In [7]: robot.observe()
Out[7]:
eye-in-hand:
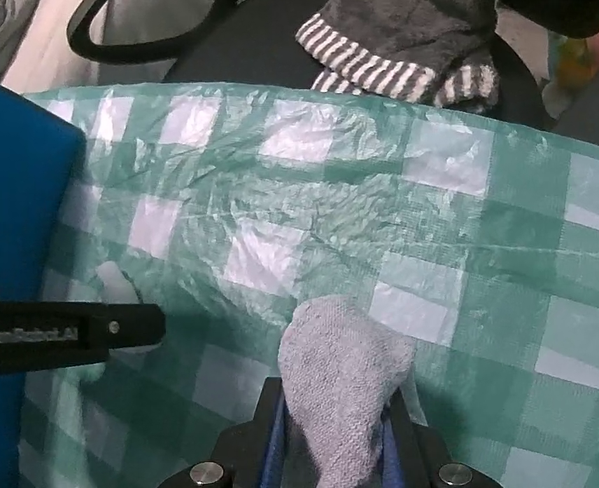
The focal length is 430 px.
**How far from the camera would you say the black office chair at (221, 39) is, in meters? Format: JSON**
{"answer_m": 0.55}

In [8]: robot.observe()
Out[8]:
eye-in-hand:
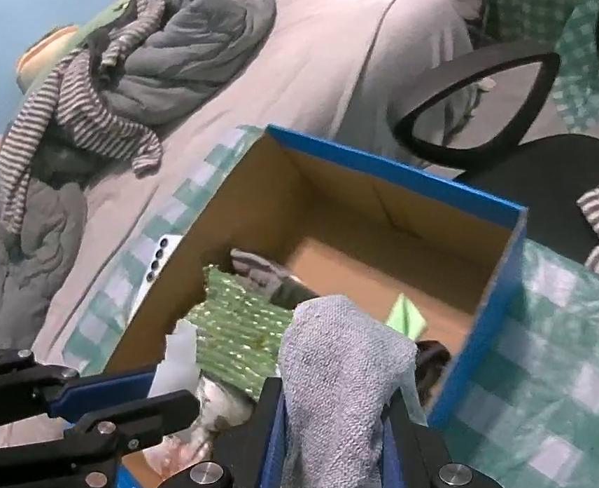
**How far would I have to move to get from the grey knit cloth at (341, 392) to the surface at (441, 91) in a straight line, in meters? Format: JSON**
{"answer_m": 0.53}

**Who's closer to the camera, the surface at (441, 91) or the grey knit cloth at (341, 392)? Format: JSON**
{"answer": "grey knit cloth at (341, 392)"}

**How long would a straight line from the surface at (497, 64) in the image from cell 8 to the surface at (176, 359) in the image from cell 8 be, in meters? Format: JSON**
{"answer_m": 0.57}

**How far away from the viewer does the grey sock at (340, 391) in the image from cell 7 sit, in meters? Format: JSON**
{"answer_m": 0.11}

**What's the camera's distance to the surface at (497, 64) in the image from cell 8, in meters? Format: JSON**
{"answer_m": 0.53}

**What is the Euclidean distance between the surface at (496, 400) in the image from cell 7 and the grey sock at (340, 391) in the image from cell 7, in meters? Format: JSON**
{"answer_m": 0.08}

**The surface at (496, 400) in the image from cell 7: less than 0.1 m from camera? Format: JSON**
{"answer": false}

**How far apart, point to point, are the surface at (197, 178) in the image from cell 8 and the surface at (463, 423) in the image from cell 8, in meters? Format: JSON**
{"answer_m": 0.42}

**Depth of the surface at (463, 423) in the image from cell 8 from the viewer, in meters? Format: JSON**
{"answer_m": 0.29}

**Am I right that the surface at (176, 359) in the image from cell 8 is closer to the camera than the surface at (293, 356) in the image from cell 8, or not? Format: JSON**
{"answer": false}

